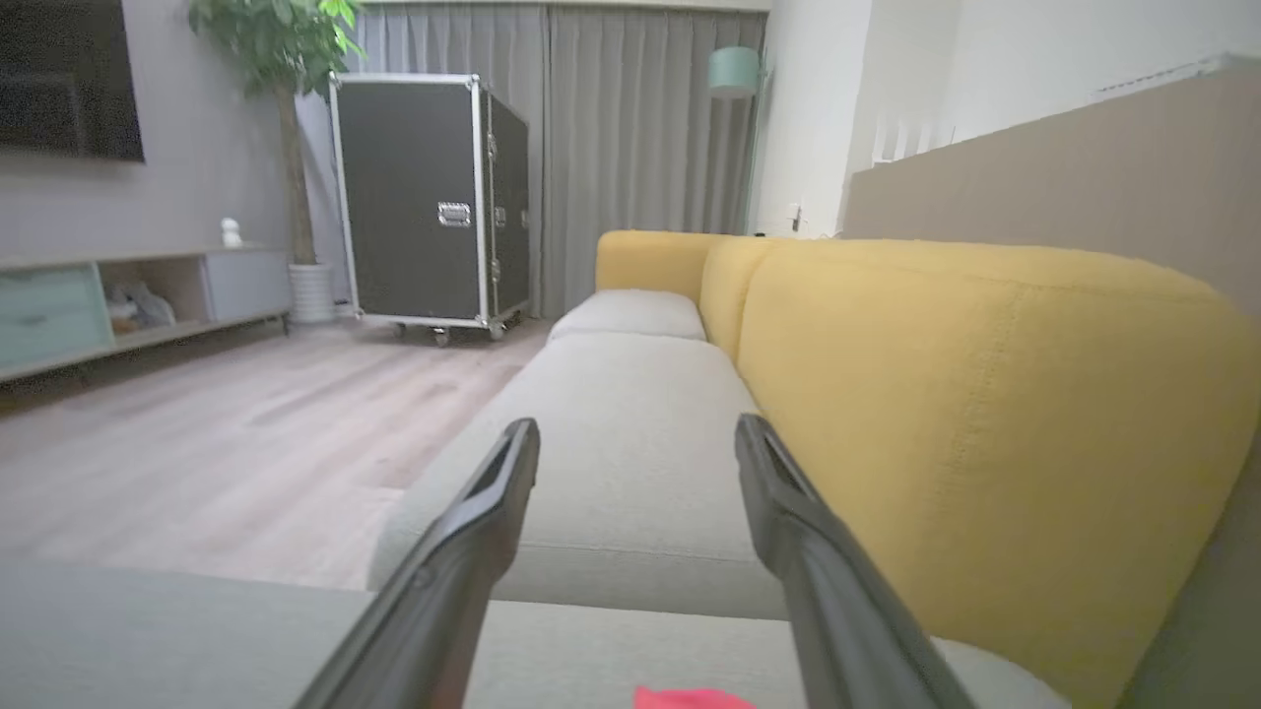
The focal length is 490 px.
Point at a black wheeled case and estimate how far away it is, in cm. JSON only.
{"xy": [423, 203], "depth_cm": 232.0}
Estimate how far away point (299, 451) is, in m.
1.38
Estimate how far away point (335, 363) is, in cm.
219.1
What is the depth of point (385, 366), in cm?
220.5
